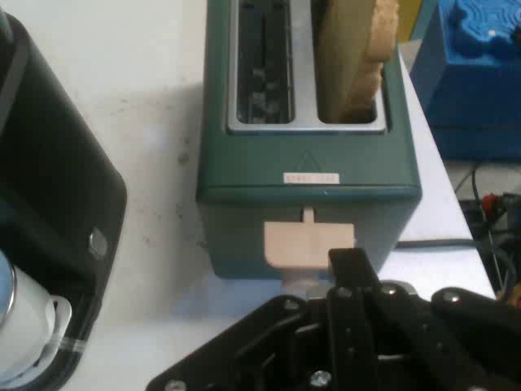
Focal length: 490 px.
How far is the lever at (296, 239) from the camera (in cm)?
27.2
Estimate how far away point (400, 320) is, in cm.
12.0
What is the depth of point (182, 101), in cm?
50.2
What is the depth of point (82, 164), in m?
0.355
